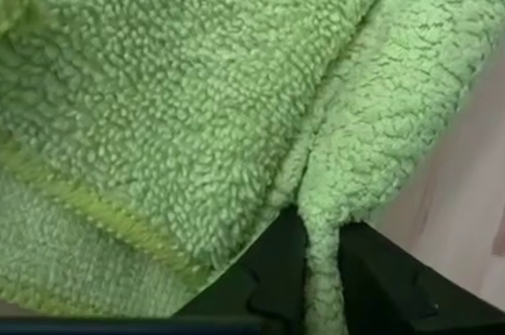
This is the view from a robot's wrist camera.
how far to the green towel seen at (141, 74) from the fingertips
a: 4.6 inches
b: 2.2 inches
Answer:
b: 2.2 inches
